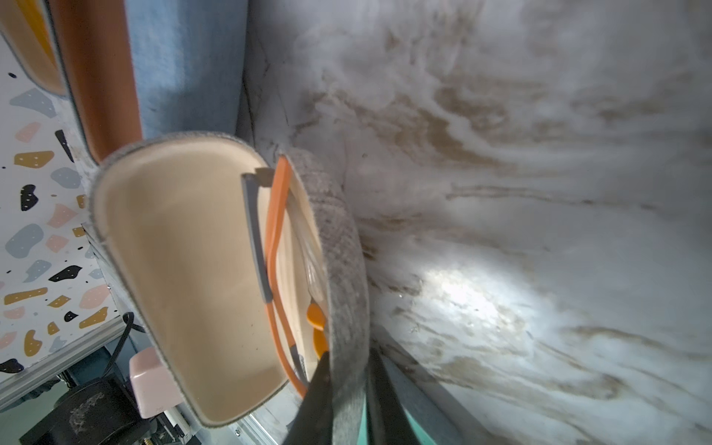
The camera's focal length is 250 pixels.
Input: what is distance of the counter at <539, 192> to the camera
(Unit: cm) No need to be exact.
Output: I'd estimate 8cm.
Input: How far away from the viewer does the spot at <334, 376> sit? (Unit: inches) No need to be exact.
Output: About 3in from the camera.
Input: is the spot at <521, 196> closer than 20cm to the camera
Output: yes
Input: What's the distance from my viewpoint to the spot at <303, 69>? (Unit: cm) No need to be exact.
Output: The depth is 11cm.
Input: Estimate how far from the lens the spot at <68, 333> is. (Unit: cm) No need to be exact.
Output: Somewhere near 55cm.
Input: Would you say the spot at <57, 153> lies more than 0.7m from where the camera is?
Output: no
